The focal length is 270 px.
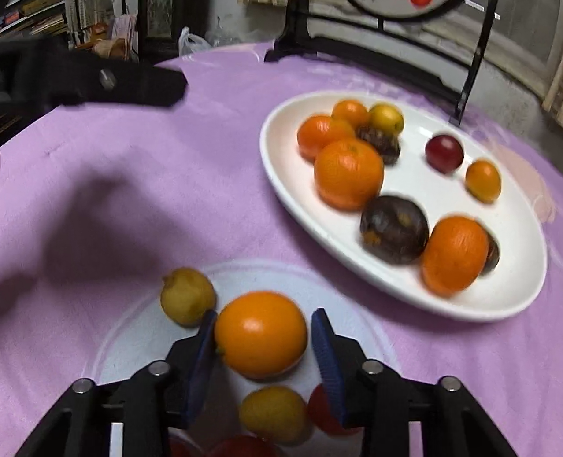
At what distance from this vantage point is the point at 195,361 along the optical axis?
7.7 centimetres

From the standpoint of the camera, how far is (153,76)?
0.080 m

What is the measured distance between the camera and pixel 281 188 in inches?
5.41

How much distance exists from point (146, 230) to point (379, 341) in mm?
150

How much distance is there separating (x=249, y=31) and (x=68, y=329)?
1.472 meters

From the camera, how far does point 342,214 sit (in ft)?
0.553

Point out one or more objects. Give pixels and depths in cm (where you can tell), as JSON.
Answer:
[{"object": "small clear plate", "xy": [129, 339]}, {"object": "large white plate", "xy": [498, 294], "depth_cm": 13.1}, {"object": "yellow fruit", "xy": [187, 296], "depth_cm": 11.3}]

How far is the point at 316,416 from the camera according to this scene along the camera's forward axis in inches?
3.32

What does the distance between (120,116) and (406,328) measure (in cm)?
33.7

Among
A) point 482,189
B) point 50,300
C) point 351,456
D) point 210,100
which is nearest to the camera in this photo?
point 351,456

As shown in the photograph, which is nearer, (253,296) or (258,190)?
(253,296)

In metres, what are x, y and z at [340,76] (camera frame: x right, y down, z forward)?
(0.097, -0.248, 0.384)

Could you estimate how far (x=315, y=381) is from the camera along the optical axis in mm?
109

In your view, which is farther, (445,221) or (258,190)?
(258,190)

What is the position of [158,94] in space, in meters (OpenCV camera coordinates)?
(-0.046, -0.052, 0.086)

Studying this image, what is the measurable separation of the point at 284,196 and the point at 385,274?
0.061 m

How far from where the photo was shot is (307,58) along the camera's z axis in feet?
1.524

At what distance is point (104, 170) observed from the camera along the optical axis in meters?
0.192
